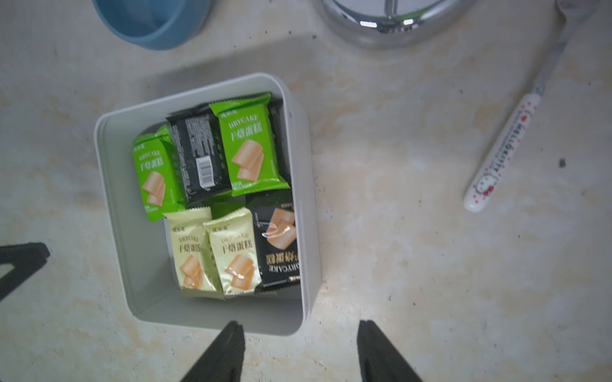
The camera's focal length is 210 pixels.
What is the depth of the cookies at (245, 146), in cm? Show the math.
True size ≈ 4.3 cm
Edges: (224, 151), (273, 140)
Size in pixels = sqrt((273 - 224)^2 + (151 - 140)^2) = 50 px
Depth = focal length * true size / size in pixels = 210 * 4.3 / 50 = 18.1 cm
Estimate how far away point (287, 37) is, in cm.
19.3
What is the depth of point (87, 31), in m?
0.26
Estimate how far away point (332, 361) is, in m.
0.22
